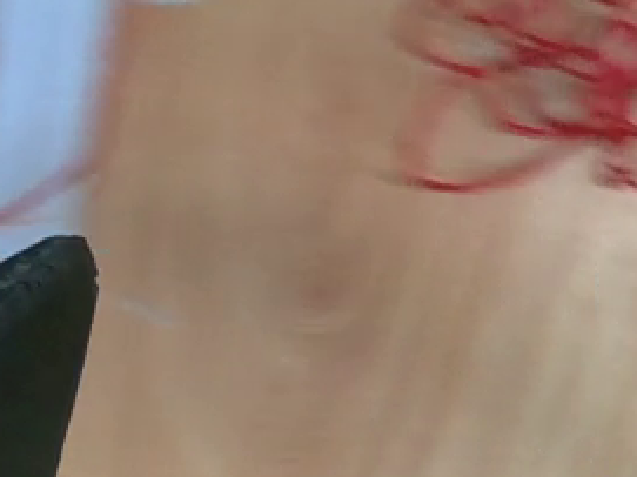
| estimated depth of the spot at (116,8) | 28cm |
| the spot at (191,381) depth (from camera) | 31cm |
| distance from the spot at (311,278) to the spot at (116,8) | 9cm |
| the spot at (351,10)/the spot at (43,304) farther from lens | the spot at (351,10) |
| the spot at (504,64) depth value | 28cm |
| sensor-to-spot at (19,182) distance | 25cm |
| the spot at (311,278) distance from viewpoint | 30cm |
